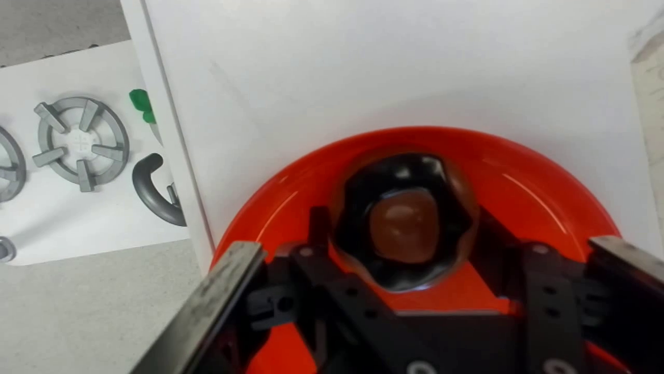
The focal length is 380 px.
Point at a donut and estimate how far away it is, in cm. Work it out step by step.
Pixel: (405, 223)
Edge pixels: (339, 181), (469, 253)
Size in the image = sqrt((469 - 339)^2 + (253 - 181)^2) = 149 px
True size: about 5.7 cm
Depth = focal length * true size / size in the image = 380 * 5.7 / 149 = 14.5 cm
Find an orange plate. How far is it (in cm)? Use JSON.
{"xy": [532, 189], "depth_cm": 15.8}
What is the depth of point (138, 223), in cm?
60.2
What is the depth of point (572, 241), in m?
0.161
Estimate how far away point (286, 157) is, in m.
0.176
